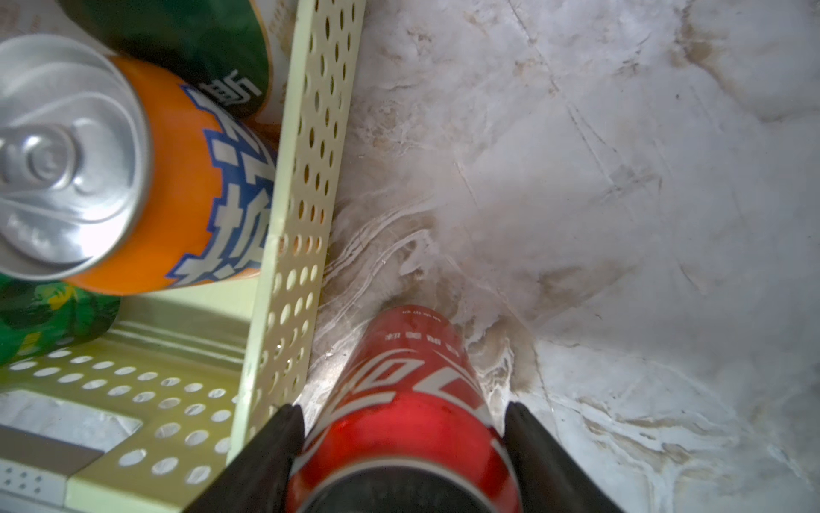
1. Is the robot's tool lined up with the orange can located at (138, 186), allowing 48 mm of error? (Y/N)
N
